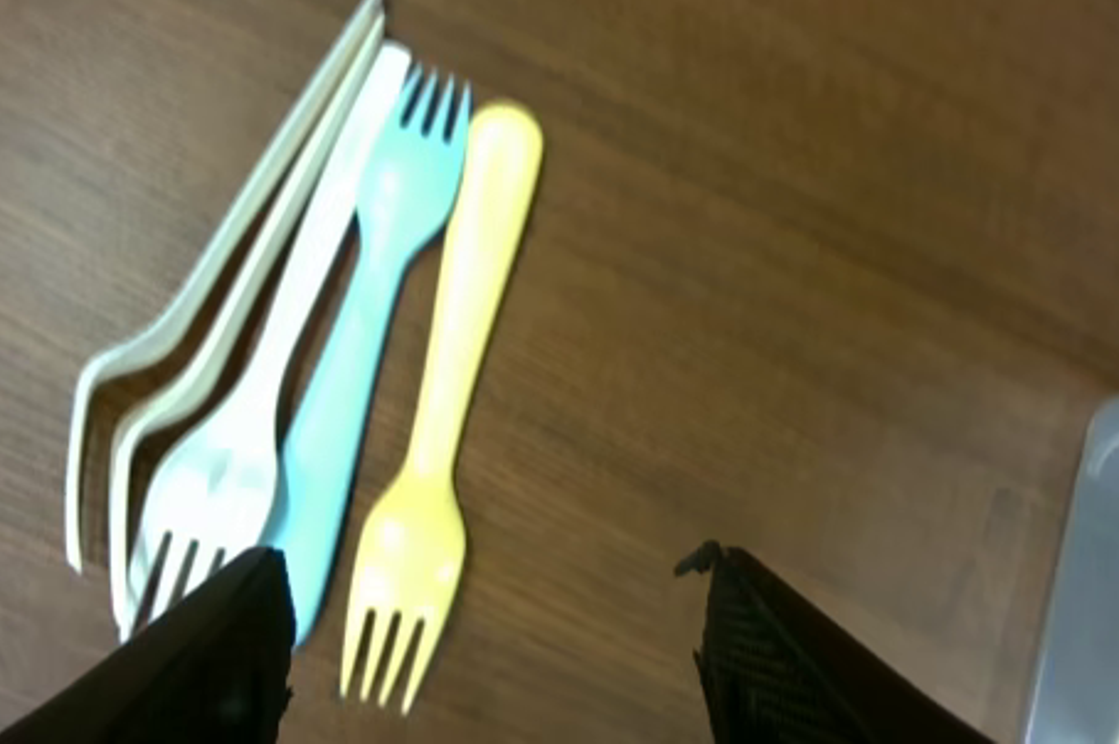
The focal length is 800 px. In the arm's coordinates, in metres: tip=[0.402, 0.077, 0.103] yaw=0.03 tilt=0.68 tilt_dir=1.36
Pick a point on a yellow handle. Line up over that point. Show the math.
Yellow handle: at (506, 131)
Going straight down, the gripper lands at: (417, 521)
Error right in the image ~ 0.022 m
Error up in the image ~ 0.105 m
Image right, in the arm's axes = (cos(yaw), sin(yaw)) = (cos(0.03), sin(0.03)) = (1.000, 0.030)
Image up, in the arm's axes = (-sin(yaw), cos(yaw)) = (-0.030, 1.000)
Move = error right * image right + error up * image up = 0.022 * (1.000, 0.030) + 0.105 * (-0.030, 1.000) = (0.019, 0.106) m
New position = tip + move = (0.402, 0.077) + (0.019, 0.106) = (0.421, 0.183) m
Distance to move = sqrt(0.019**2 + 0.106**2) = 0.108 m
Lined up to begin with (within 0.02 m)? 0.108 >= 0.02, so no
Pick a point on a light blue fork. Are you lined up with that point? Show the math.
Light blue fork: at (412, 173)
Going straight down, the gripper lands at: (417, 521)
Error right in the image ~ -0.004 m
Error up in the image ~ 0.090 m
Image right, in the arm's axes = (cos(yaw), sin(yaw)) = (cos(0.03), sin(0.03)) = (1.000, 0.030)
Image up, in the arm's axes = (-sin(yaw), cos(yaw)) = (-0.030, 1.000)
Move = error right * image right + error up * image up = -0.004 * (1.000, 0.030) + 0.090 * (-0.030, 1.000) = (-0.007, 0.090) m
New position = tip + move = (0.402, 0.077) + (-0.007, 0.090) = (0.395, 0.167) m
Distance to move = sqrt((-0.007)**2 + 0.090**2) = 0.090 m
Lined up (within 0.02 m)? 0.090 >= 0.02, so no
